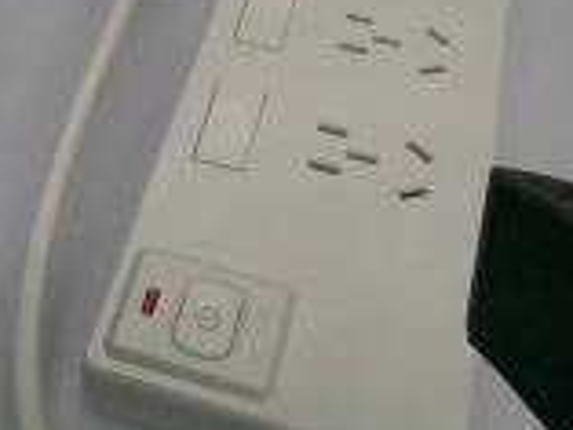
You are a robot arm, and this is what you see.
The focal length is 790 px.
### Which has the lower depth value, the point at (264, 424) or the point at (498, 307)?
point at (498, 307)

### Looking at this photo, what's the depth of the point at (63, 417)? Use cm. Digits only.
18.8

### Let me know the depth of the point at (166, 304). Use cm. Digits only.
18.1

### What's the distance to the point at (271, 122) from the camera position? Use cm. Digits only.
21.6

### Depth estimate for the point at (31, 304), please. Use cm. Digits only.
18.6

